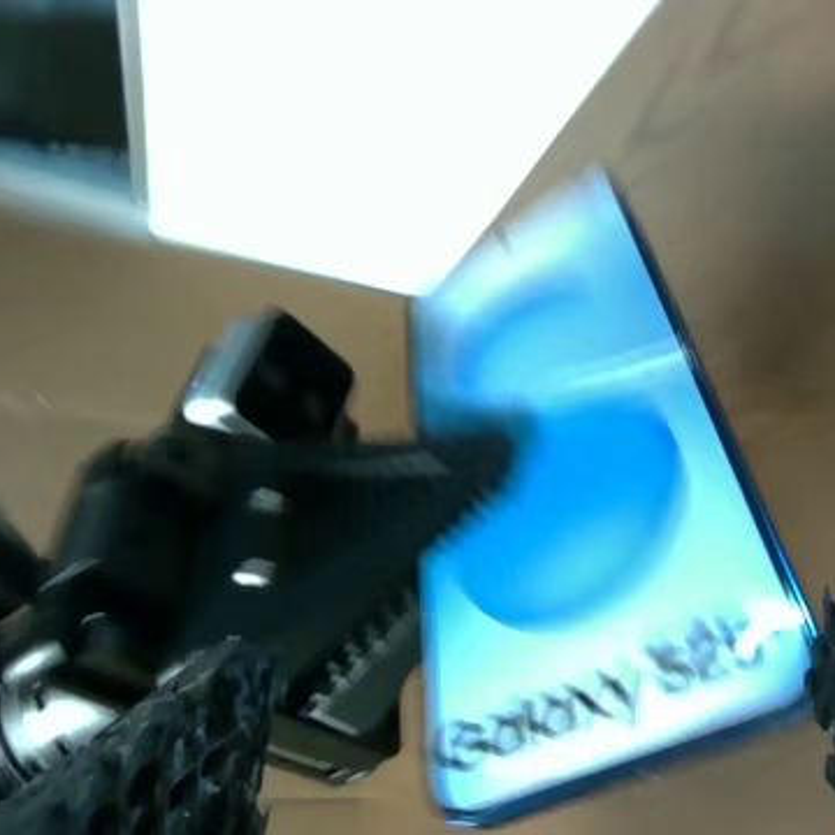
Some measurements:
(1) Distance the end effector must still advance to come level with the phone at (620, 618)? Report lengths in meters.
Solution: about 0.040 m
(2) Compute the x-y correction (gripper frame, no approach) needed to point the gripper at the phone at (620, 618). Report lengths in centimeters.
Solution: 2.0 cm to the right and 2.2 cm down
